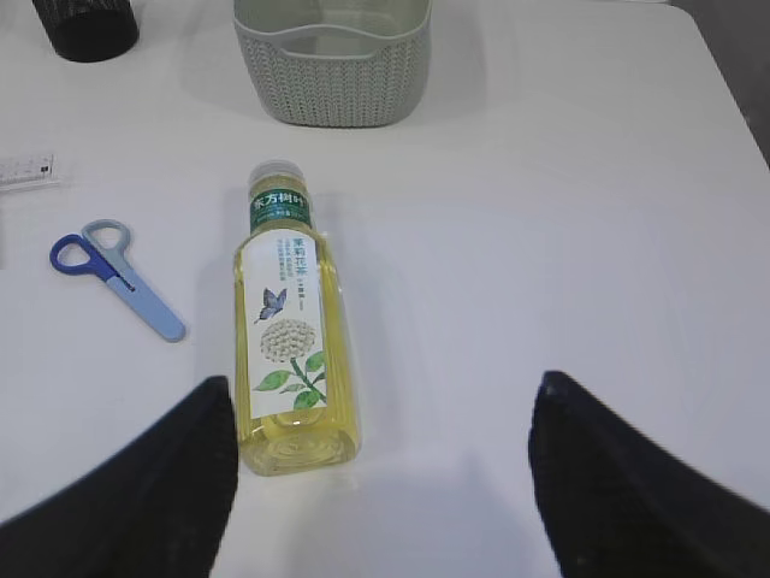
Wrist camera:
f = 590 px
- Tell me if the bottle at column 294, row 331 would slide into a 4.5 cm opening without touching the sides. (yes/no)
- No
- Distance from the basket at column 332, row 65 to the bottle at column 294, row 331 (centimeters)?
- Around 22.4 cm
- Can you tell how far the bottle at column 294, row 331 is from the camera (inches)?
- Around 12.3 in
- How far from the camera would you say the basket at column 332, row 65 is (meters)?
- Around 0.440 m
